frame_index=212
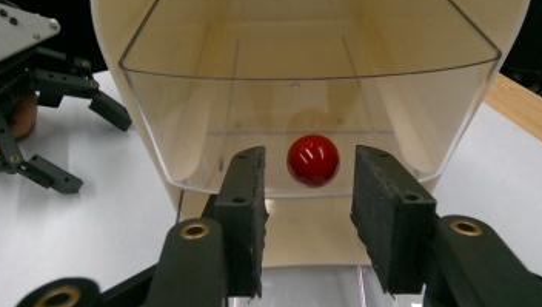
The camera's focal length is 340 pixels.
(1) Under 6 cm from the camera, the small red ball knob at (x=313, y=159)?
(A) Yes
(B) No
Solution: (B) No
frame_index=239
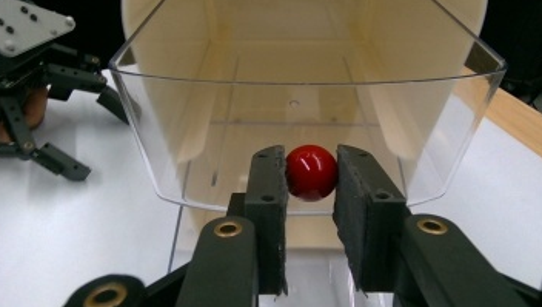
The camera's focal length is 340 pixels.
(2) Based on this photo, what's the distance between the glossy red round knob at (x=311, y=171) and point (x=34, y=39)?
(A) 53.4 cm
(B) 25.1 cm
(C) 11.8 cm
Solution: (B) 25.1 cm
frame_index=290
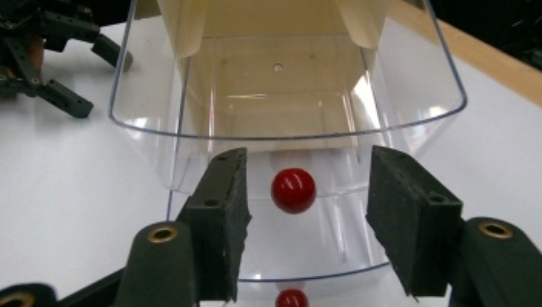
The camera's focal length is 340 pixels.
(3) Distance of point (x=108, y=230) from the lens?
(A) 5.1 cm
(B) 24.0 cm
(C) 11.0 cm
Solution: (B) 24.0 cm
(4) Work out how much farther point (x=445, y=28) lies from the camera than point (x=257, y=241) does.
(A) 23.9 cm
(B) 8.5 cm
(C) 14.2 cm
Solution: (A) 23.9 cm
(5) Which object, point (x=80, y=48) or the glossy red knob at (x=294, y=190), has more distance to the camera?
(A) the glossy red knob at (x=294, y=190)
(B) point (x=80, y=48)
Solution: (B) point (x=80, y=48)
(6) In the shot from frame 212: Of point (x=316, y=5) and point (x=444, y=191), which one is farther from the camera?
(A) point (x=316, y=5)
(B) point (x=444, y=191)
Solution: (A) point (x=316, y=5)
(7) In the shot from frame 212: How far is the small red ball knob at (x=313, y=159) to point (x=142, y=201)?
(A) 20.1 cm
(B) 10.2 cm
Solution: (A) 20.1 cm
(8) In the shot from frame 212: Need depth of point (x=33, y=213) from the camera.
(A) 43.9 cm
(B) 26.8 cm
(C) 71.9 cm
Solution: (B) 26.8 cm
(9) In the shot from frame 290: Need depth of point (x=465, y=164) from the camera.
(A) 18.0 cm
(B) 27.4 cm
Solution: (B) 27.4 cm
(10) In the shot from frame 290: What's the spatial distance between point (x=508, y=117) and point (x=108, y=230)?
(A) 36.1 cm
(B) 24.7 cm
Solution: (A) 36.1 cm
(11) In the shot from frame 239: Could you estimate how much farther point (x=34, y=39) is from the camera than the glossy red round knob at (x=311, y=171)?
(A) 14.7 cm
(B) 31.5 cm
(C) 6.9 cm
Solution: (A) 14.7 cm
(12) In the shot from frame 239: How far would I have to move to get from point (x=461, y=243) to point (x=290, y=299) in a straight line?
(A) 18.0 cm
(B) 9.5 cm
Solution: (A) 18.0 cm
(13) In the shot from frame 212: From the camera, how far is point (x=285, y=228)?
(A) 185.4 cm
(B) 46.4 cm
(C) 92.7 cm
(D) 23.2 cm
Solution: (D) 23.2 cm
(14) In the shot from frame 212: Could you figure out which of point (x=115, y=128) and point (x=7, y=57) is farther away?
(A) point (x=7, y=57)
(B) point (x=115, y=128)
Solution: (B) point (x=115, y=128)
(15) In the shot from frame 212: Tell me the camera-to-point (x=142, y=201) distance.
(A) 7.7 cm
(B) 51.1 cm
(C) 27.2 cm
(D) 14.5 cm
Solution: (C) 27.2 cm
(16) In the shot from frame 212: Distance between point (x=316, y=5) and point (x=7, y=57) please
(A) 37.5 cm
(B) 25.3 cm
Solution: (B) 25.3 cm
